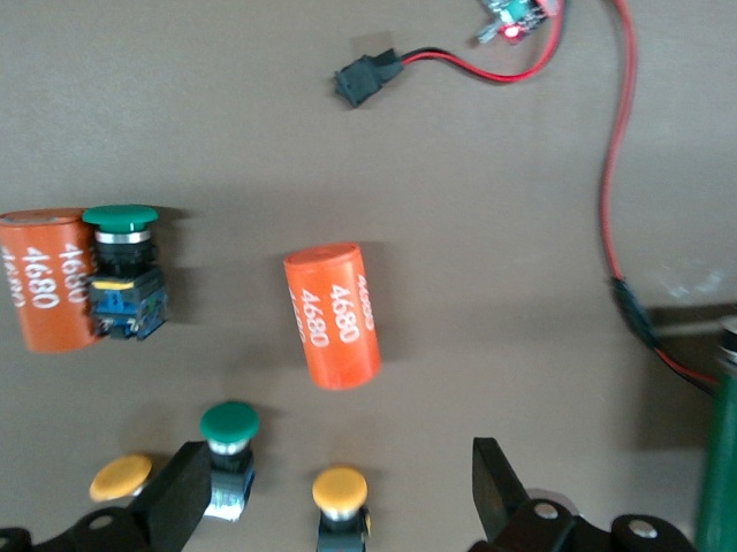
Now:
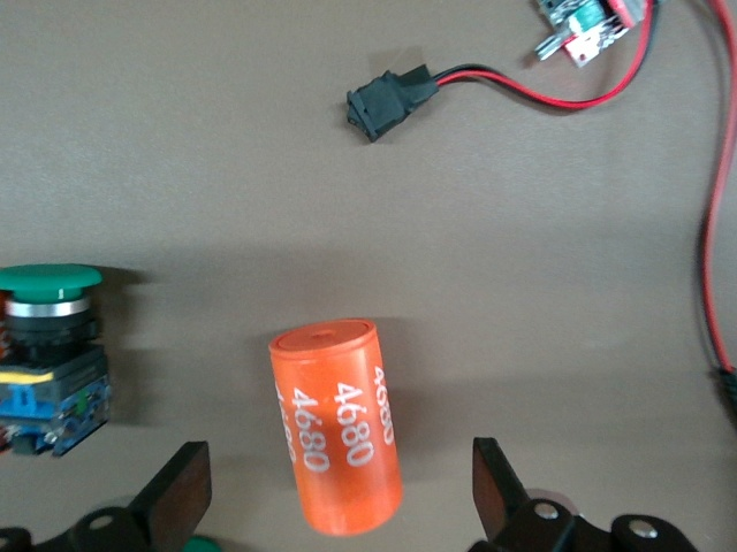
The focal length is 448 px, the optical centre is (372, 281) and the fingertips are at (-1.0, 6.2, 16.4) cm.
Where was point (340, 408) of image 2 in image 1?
[334, 302]
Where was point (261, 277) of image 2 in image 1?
[275, 212]
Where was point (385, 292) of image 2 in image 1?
[367, 222]
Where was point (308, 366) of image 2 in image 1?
[312, 274]
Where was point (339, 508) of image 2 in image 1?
[335, 371]
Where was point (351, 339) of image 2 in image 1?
[341, 255]
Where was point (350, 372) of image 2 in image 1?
[341, 278]
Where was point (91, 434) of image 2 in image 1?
[158, 328]
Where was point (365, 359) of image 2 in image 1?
[352, 269]
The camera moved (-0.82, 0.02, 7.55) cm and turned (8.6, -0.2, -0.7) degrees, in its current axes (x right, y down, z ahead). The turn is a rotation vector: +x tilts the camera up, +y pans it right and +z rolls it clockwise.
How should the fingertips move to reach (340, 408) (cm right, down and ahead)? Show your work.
Same point in image 1: (334, 302)
Lens distortion: small
Without the rotation = (334, 302) rotated by (-8.6, 0.2, 0.7) degrees = (334, 370)
Parallax in y = 370 - 408 = -38 px
Pixels from centre = 370 - 281 = 89 px
Depth = (focal length × move down - pixels from centre × move ahead) / parallax = (448 × 0.02 - 89 × 7.55) / (-38) = (8.96 - 671.95) / (-38) = -662.99 / (-38) = 17.4 cm
Right of the camera = (x - centre x) × depth / focal length = (340 - 372) × 17.4 / 448 = -1.2 cm
Down from the camera = (y - centre y) × depth / focal length = (408 - 281) × 17.4 / 448 = 4.9 cm
Offset = (right, down, depth) - fingertips = (-1.2, 4.9, 17.4) - (-1.0, 6.2, 16.4) = (-0.2, -1.3, 1.0) cm
Between the fingers? maybe
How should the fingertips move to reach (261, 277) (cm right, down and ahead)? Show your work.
Same point in image 1: (275, 212)
Lens distortion: small
Without the rotation = (275, 212) rotated by (-8.6, 0.2, 0.7) degrees = (278, 279)
Parallax in x = 278 - 261 = 17 px
Pixels from centre = 278 - 372 = -94 px
Depth = (focal length × move right - pixels from centre × move ahead) / parallax = (448 × (-0.82) - (-94) × 7.55) / 17 = (-367.36 - (-709.7)) / 17 = 342.34 / 17 = 20.1 cm
Right of the camera = (x - centre x) × depth / focal length = (261 - 372) × 20.1 / 448 = -5.0 cm
Down from the camera = (y - centre y) × depth / focal length = (277 - 281) × 20.1 / 448 = -0.2 cm
Offset = (right, down, depth) - fingertips = (-5.0, -0.2, 20.1) - (-1.0, 6.2, 16.4) = (-4.0, -6.4, 3.7) cm
Between the fingers? no
